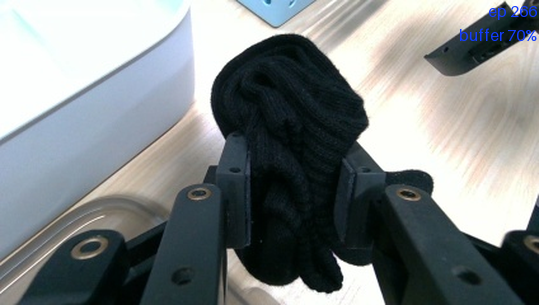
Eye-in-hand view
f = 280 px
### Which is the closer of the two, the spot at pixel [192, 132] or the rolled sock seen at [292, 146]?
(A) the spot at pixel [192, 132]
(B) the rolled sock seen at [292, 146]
B

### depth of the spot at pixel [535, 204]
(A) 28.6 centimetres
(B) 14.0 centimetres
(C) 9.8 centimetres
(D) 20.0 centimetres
D

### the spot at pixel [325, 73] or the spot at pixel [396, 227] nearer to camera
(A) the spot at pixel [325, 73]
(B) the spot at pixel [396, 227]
B

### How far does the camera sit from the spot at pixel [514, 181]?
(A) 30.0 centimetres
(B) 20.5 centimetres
B

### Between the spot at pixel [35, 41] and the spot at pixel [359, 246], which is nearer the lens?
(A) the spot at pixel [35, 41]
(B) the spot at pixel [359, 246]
B

